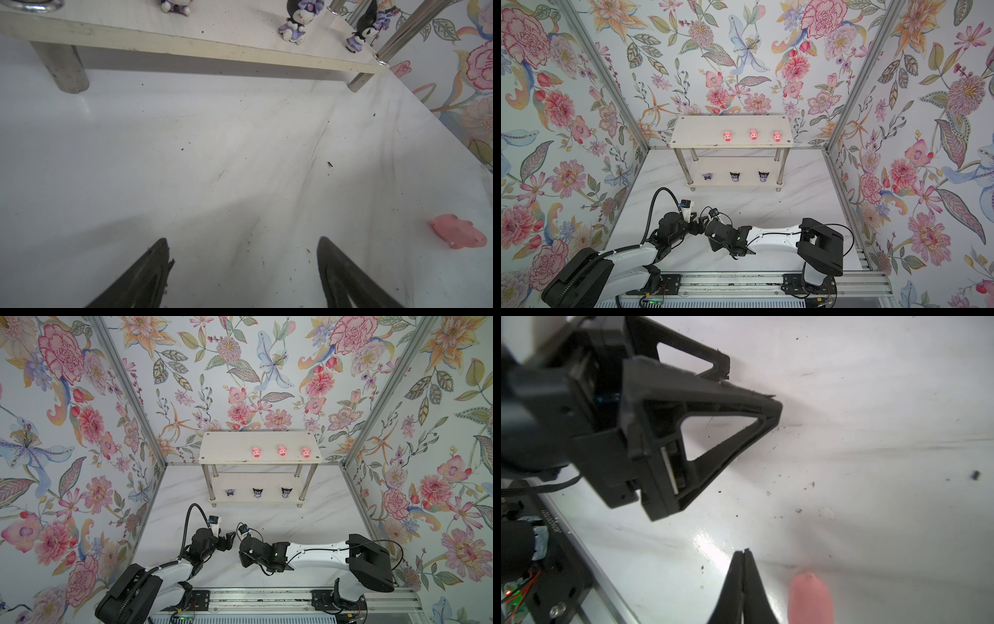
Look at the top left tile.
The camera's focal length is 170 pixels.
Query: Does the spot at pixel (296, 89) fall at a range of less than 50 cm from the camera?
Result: yes
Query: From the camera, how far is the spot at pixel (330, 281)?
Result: About 8.2 cm.
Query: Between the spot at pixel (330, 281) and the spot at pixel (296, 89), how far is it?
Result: Straight line: 26.8 cm.
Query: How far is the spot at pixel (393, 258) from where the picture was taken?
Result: Somewhere near 19.2 cm.
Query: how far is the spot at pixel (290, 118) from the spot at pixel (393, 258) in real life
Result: roughly 19.2 cm
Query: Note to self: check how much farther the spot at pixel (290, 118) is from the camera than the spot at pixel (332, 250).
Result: That's about 16.8 cm.
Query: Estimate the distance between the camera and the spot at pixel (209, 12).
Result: Looks like 18.3 cm.
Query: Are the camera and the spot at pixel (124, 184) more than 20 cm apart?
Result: no
